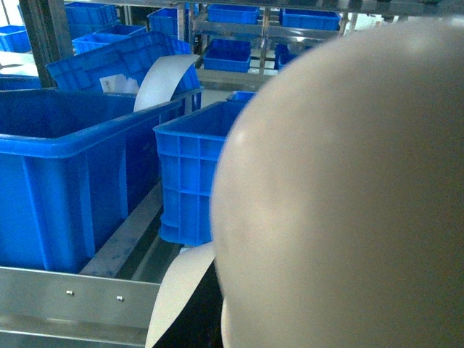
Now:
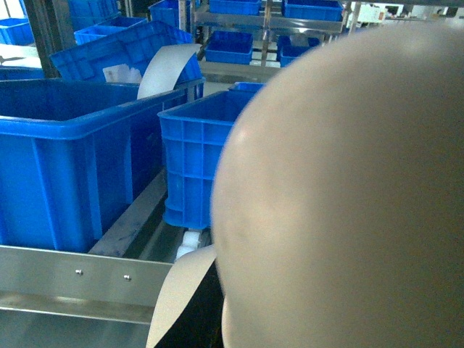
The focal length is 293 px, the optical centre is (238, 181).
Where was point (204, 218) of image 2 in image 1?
[201, 235]
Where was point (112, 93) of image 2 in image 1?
[109, 103]
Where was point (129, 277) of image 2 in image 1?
[122, 298]
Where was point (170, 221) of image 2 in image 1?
[165, 237]
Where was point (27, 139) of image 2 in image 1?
[17, 157]
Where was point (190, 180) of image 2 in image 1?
[186, 196]
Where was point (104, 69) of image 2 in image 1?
[101, 79]
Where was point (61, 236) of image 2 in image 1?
[51, 256]
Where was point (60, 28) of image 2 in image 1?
[57, 38]
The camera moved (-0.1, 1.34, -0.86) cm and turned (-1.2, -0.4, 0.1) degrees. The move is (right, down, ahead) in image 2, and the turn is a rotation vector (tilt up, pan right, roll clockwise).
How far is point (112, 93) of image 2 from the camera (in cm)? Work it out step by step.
In image 1: (109, 103)
Lens distortion: small
With the camera's turn undone = (109, 103) rotated by (1.2, 0.4, -0.1) degrees = (111, 97)
Shift in y = 97 − 93 = 4 px, too small to triangulate
Estimated depth ≈ 72.5 cm
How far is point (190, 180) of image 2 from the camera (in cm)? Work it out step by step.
In image 1: (186, 196)
Lens distortion: small
With the camera's turn undone = (186, 196) rotated by (1.2, 0.4, -0.1) degrees = (188, 190)
Shift in y = 190 − 180 = 10 px
Pixels from centre = 190 − 181 = 9 px
Depth = (focal length × move down − pixels from centre × move ahead) ÷ shift = (293 × 1.34 − 9 × (-0.86)) ÷ 10 = (392.62 − (-7.74)) ÷ 10 = 400.36 ÷ 10 = 40.0 cm
